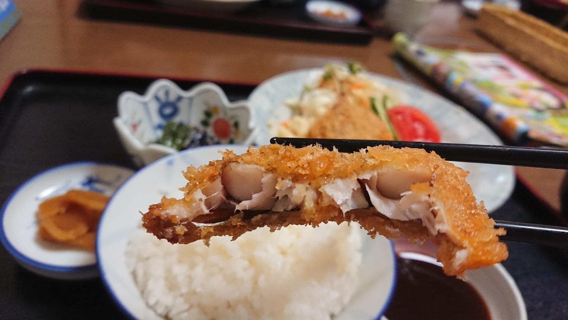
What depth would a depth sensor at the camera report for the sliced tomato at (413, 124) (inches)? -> 14.1 inches.
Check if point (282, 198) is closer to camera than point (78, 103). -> Yep.
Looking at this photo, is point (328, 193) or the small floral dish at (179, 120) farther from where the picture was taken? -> The small floral dish at (179, 120).
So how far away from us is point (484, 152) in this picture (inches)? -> 6.5 inches.
